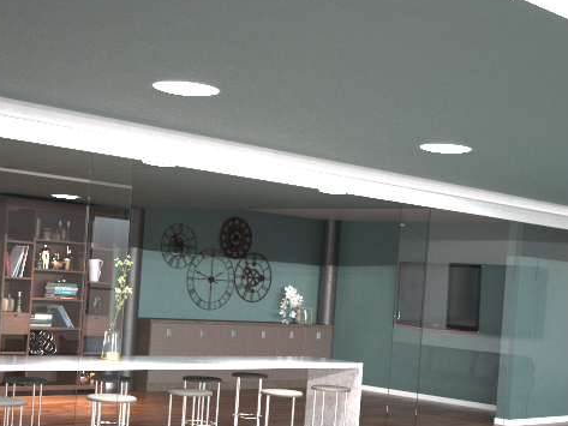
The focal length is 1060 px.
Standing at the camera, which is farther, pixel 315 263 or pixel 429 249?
pixel 315 263

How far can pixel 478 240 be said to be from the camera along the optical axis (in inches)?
283

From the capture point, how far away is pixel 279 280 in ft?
45.6

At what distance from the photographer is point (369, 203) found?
880 cm

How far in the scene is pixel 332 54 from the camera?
10.9 ft

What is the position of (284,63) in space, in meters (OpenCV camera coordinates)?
(0.00, -0.48, 3.50)

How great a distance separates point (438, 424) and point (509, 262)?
4.29ft

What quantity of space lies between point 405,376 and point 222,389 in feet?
20.7

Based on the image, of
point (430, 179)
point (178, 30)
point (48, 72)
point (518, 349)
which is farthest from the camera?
point (518, 349)

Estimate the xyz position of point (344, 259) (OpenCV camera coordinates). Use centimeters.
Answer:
(81, 63, 1435)

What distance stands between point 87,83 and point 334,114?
3.29 ft

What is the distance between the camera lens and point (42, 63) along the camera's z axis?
3823 millimetres

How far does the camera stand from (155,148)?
210 inches

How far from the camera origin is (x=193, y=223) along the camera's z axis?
12954mm

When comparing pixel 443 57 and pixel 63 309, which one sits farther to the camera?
pixel 63 309

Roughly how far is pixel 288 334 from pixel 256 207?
366cm

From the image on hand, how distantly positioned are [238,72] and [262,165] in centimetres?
211

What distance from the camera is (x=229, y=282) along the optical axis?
43.8 ft

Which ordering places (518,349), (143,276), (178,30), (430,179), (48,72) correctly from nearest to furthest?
(178,30) → (48,72) → (430,179) → (518,349) → (143,276)

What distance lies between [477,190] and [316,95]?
3.22 m

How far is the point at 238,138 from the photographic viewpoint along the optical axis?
541 cm

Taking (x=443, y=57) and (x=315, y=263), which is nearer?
(x=443, y=57)

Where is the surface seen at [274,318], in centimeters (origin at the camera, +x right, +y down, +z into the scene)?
(-12, 138, 1385)
